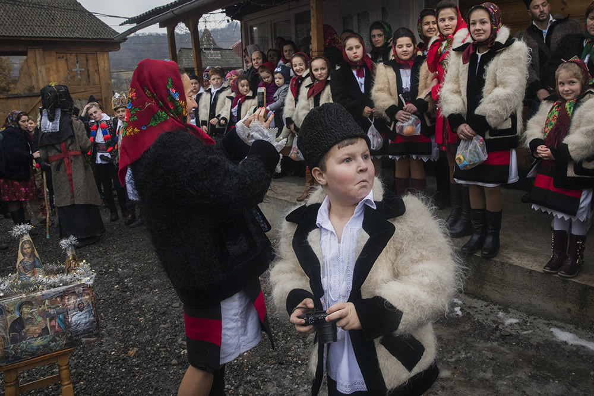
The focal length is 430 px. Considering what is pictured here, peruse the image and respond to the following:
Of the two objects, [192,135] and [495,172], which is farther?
[495,172]

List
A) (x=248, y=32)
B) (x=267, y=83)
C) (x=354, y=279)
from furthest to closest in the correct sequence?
(x=248, y=32), (x=267, y=83), (x=354, y=279)

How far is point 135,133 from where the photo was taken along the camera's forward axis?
195 cm

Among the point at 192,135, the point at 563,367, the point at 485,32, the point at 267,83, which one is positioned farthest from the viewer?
the point at 267,83

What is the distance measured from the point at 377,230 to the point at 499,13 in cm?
272

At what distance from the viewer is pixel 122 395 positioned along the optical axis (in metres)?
2.93

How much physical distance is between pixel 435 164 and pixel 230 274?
3576mm

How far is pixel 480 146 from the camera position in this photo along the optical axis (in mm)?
3445

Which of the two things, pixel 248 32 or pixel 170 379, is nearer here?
pixel 170 379

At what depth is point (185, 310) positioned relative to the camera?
83.7 inches

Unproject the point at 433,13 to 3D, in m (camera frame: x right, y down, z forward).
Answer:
(1.57, -2.12, 4.98)

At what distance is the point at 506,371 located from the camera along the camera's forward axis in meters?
2.75

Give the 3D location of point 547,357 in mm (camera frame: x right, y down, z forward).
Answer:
(1646, 1046, 2855)

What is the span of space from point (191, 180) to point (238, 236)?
0.42 m

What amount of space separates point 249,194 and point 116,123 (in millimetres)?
5982

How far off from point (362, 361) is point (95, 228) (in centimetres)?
566

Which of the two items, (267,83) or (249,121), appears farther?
(267,83)

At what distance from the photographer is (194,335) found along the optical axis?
2088 mm

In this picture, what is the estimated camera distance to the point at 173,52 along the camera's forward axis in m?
11.6

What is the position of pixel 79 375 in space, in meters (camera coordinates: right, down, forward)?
(-1.59, 1.30, 3.18)

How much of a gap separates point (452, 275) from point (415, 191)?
298 cm

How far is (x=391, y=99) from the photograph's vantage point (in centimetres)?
456

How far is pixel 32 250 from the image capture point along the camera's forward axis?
2.76m
